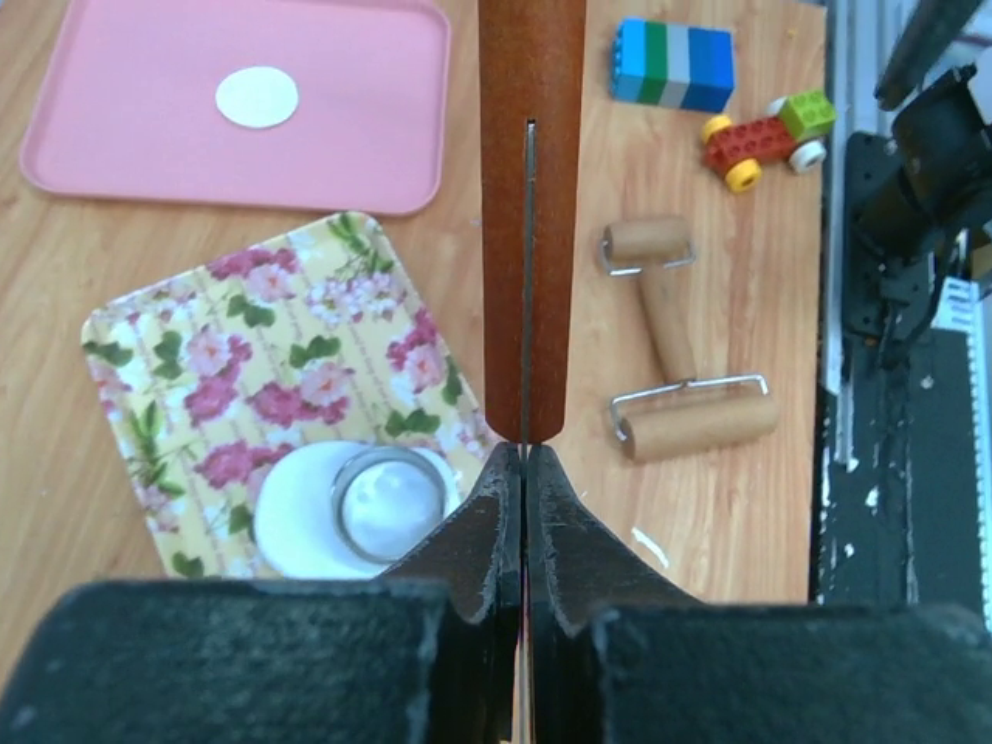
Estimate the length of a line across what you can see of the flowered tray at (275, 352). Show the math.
Physical size ≈ 21.5 cm
Edges: (127, 466), (437, 333)
Apparent size = √((437 - 127)² + (466 - 333)²) = 337 px
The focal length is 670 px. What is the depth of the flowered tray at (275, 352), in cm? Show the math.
Depth = focal length · physical size / apparent size = 670 · 21.5 / 337 = 42.7 cm
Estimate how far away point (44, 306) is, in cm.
46.1
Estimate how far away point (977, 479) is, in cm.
48.8
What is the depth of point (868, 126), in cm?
59.8
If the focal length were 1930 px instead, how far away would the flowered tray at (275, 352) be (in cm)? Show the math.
Depth = focal length · physical size / apparent size = 1930 · 21.5 / 337 = 123.1 cm
